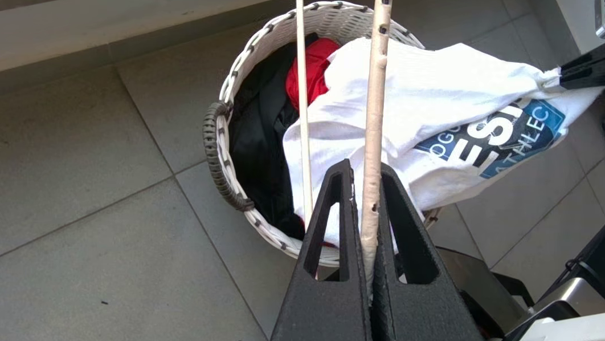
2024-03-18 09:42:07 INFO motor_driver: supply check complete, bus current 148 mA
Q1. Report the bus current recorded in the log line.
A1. The recorded bus current is 148 mA.

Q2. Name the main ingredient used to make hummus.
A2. Chickpeas

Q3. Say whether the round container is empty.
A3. No, it has fabric in it.

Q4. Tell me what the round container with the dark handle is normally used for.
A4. Holding laundry or other household items

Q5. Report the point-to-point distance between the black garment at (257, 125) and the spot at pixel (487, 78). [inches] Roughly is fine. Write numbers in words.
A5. Eleven inches

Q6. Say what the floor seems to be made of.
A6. The floor seems to be made of grey tiles.

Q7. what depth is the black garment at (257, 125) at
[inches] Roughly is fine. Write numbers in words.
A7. Twenty inches

